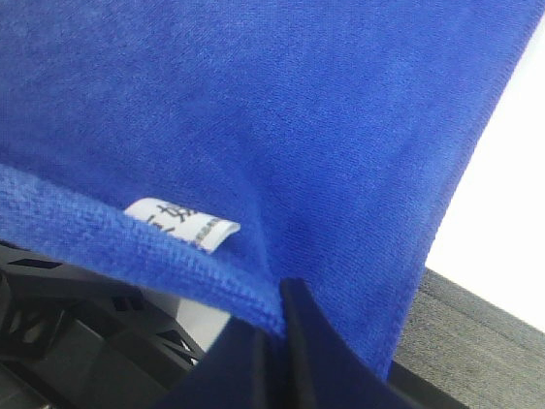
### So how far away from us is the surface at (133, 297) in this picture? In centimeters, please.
Around 48.1 cm

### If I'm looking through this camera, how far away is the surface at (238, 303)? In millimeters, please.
Around 98 mm

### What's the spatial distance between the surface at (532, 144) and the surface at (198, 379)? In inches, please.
Around 9.0 in

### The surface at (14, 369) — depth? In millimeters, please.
Around 387 mm

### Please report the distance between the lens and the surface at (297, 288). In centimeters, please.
Around 11.2 cm

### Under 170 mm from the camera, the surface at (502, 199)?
No

